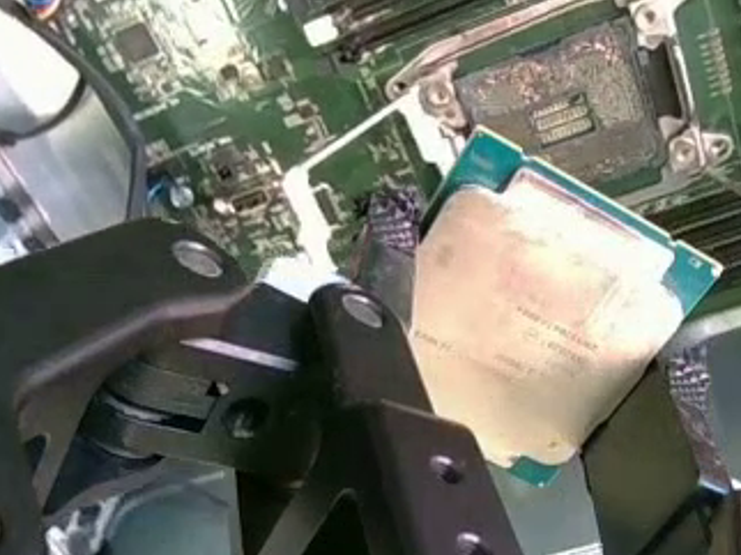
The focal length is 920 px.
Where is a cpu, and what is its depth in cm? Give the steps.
Pixel: (551, 305)
Opposite edges: (415, 251), (636, 380)
Span in pixels = √((636 − 415)² + (380 − 251)²) = 256 px
Real span ≈ 4.2 cm
Distance from the camera = focal length × real span ÷ span in pixels = 920 × 4.2 ÷ 256 = 15.1 cm
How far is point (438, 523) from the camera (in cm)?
7.8
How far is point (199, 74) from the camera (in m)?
0.300
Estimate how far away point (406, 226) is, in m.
0.138
